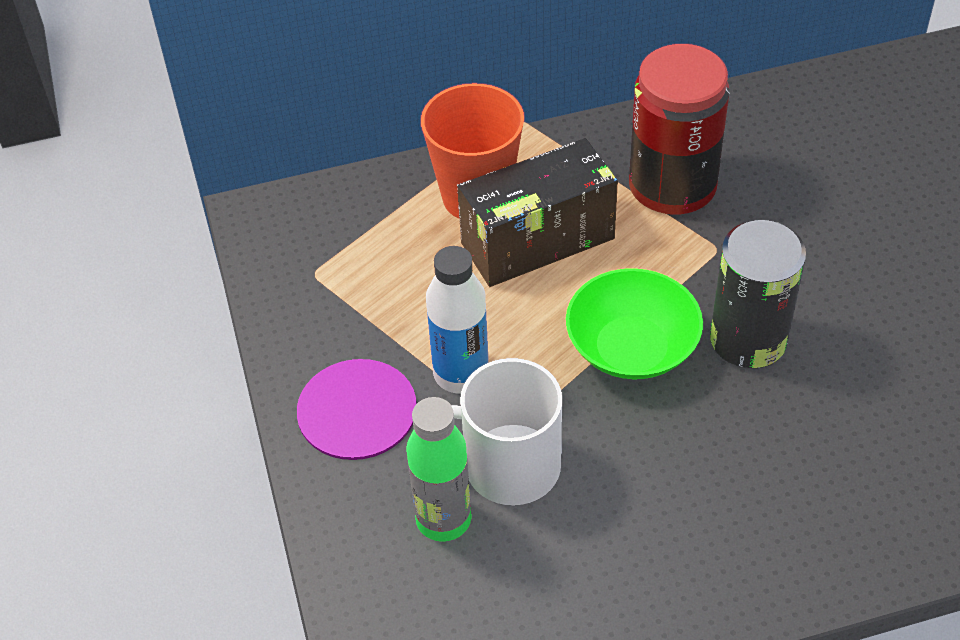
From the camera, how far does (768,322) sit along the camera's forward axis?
1.203 meters

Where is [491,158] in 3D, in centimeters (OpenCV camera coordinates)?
(1.0, -14.1, 129.4)

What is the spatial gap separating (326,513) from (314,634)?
0.347ft

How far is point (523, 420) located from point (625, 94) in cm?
85.0

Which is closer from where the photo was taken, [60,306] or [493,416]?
[493,416]

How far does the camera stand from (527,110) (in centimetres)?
193.1

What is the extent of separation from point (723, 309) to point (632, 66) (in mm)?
777

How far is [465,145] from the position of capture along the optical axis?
1.385m

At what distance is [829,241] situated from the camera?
1.343 m

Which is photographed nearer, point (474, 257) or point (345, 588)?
point (345, 588)

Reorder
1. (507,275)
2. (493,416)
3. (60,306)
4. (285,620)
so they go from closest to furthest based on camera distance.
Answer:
(493,416) → (507,275) → (285,620) → (60,306)

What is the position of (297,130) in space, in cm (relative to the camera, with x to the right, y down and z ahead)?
(-22.8, -23.6, 184.5)

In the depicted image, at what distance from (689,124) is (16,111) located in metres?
1.659

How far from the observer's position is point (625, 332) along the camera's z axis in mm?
1280

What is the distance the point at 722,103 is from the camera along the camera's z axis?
127.9 centimetres

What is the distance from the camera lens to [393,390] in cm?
125.0

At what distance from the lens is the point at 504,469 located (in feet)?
3.740

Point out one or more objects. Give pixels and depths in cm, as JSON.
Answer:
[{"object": "mug", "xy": [512, 413], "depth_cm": 121.1}, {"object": "coaster", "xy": [356, 409], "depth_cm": 123.9}]
